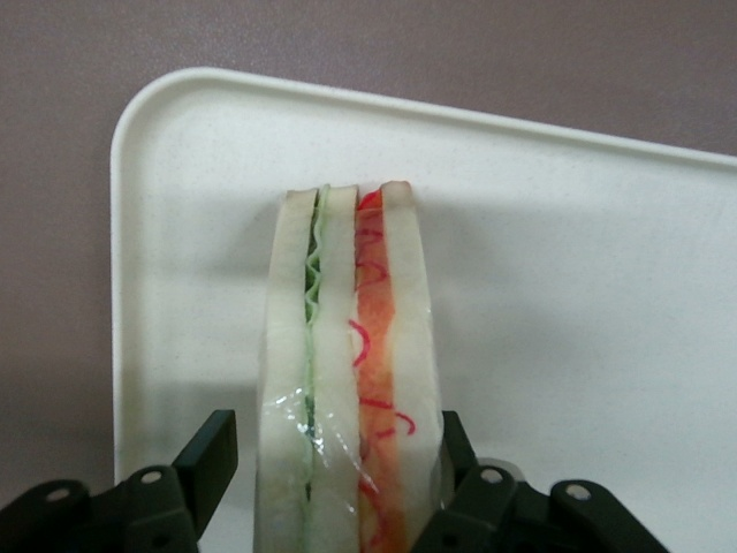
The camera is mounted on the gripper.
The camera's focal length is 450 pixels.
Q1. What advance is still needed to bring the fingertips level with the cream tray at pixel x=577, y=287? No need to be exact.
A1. Roughly 3 cm.

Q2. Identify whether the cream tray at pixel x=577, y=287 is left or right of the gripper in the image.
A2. Pretty sure it's right.

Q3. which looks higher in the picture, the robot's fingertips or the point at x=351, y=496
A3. The robot's fingertips are higher in the picture.

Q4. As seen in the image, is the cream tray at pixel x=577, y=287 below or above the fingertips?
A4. In the image, the cream tray at pixel x=577, y=287 is above the fingertips.

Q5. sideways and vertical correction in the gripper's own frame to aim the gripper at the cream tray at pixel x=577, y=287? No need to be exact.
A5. It's 10 cm right and 5 cm up in the gripper's frame.

